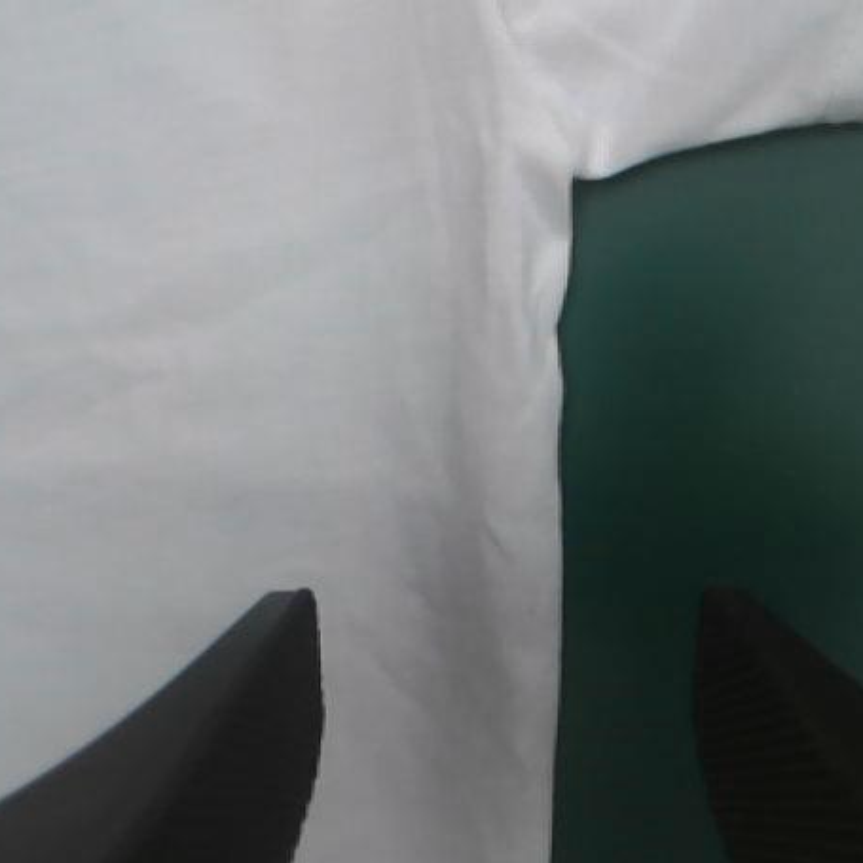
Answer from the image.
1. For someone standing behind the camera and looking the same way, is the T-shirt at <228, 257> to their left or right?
left
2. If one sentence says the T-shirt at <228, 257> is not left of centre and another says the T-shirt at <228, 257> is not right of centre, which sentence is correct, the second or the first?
the second
